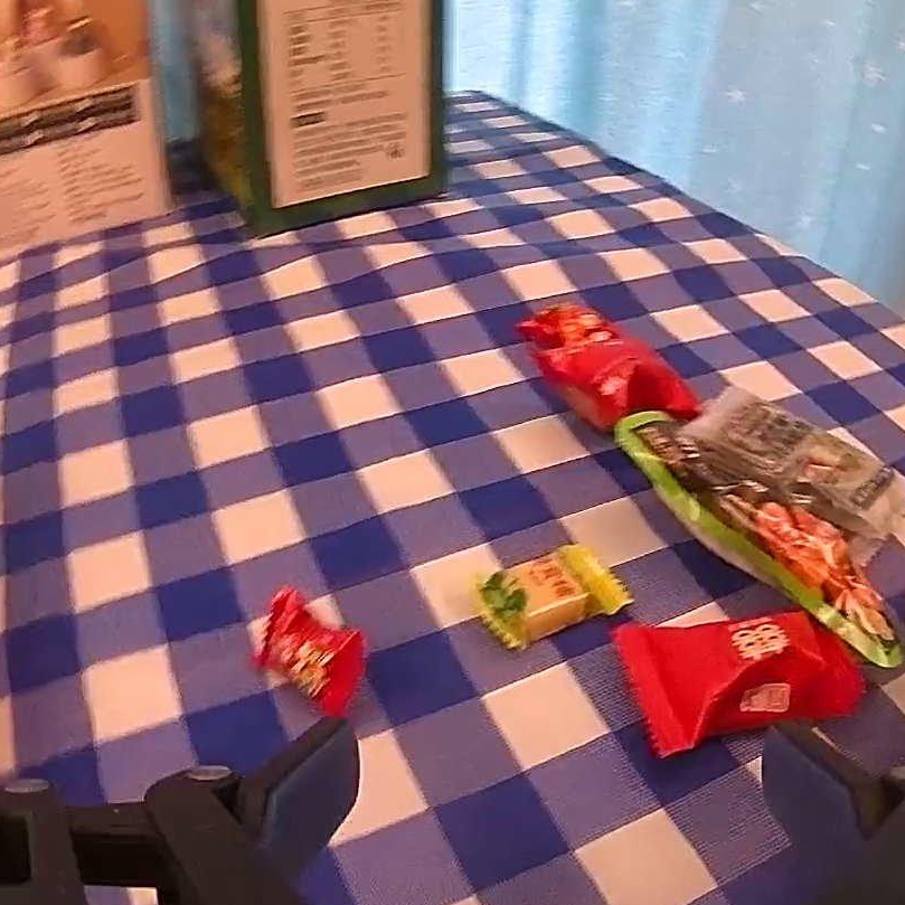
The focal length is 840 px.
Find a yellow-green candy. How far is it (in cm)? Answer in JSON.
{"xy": [549, 596], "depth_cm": 25.5}
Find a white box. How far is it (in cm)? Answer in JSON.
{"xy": [55, 91], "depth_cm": 37.8}
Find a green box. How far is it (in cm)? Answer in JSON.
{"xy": [346, 46], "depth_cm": 39.0}
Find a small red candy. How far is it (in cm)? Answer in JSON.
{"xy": [309, 656], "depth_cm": 22.1}
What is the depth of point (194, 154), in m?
0.532
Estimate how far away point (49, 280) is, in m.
0.396
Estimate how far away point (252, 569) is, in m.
0.264
